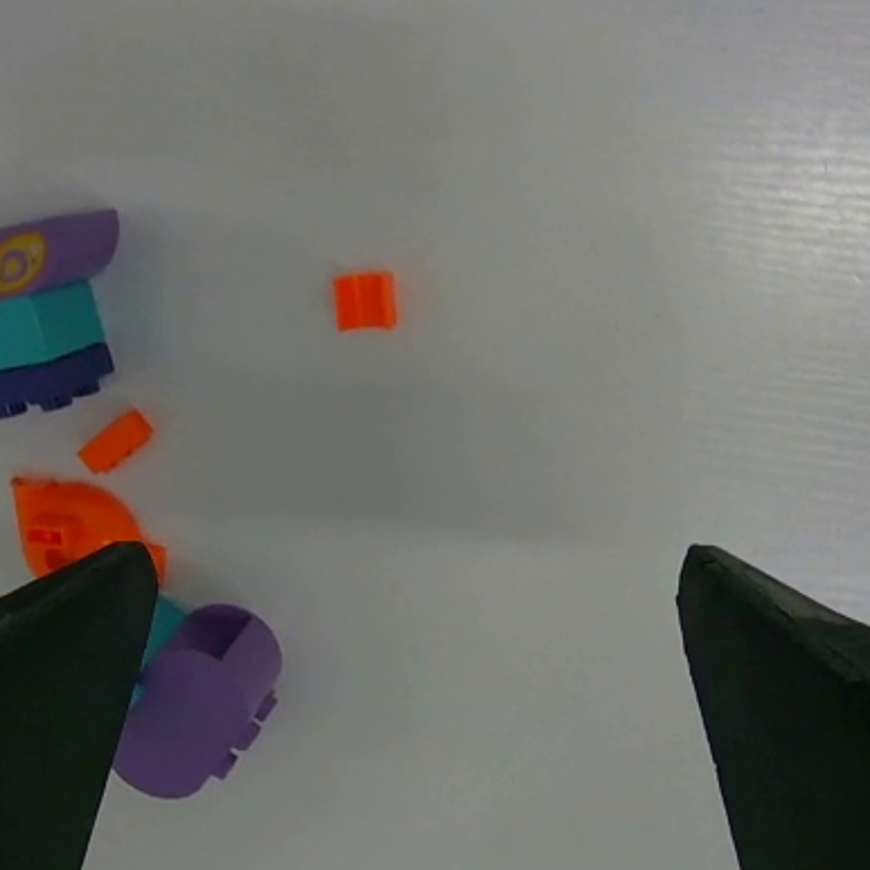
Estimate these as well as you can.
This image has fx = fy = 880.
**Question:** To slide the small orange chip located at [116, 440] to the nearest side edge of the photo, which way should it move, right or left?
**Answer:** Left

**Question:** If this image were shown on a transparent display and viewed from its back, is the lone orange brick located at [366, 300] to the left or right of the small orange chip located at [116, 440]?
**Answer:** Left

